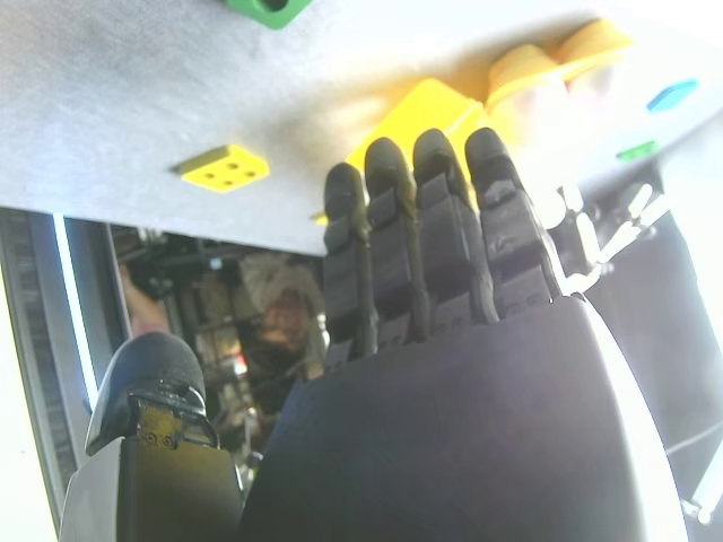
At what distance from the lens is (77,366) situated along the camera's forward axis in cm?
37.0

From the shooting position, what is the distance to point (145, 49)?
5.45 inches

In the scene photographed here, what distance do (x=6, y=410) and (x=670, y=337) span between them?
2.577 feet

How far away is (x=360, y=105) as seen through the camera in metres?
0.22

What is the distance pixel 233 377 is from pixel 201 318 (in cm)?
22.3

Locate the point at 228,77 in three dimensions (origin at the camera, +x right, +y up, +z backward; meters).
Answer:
(-0.070, 0.095, -0.166)

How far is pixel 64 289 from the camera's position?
0.38 metres

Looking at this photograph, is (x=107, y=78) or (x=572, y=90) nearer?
(x=107, y=78)

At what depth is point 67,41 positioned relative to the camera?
125 mm

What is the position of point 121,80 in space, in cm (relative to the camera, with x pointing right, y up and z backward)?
(-10.8, 8.5, -15.0)

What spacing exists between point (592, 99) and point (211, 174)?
8.90 inches

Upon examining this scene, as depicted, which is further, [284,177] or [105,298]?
[105,298]

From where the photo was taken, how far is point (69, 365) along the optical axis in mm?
363

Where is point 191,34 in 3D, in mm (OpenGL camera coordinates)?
(-73, 96, -138)

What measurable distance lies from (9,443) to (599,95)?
51.3cm

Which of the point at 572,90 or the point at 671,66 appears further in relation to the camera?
the point at 671,66

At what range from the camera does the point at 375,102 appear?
0.22m

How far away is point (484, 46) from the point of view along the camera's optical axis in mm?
196

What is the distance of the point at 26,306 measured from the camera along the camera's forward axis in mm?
339

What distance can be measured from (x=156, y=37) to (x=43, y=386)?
359 mm

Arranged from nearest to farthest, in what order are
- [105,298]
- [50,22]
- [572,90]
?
[50,22], [572,90], [105,298]

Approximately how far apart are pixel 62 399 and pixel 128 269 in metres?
0.44

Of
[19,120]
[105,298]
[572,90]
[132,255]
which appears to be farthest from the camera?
[132,255]
